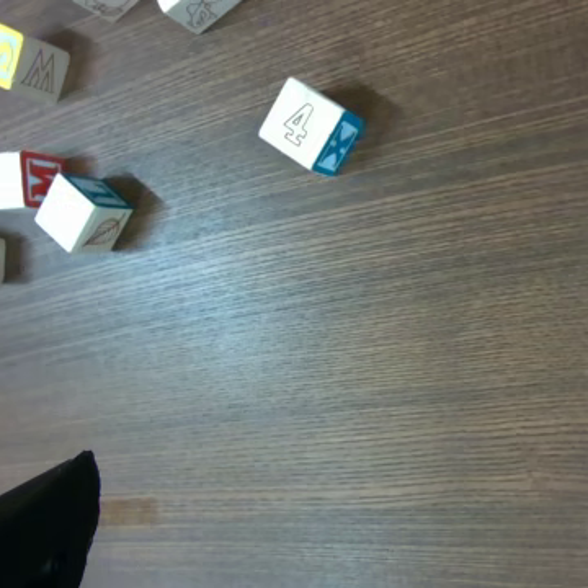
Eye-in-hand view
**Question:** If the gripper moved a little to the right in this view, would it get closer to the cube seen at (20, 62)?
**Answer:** No.

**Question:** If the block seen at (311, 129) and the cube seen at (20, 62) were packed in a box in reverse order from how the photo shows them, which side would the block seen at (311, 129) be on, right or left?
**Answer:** Left.

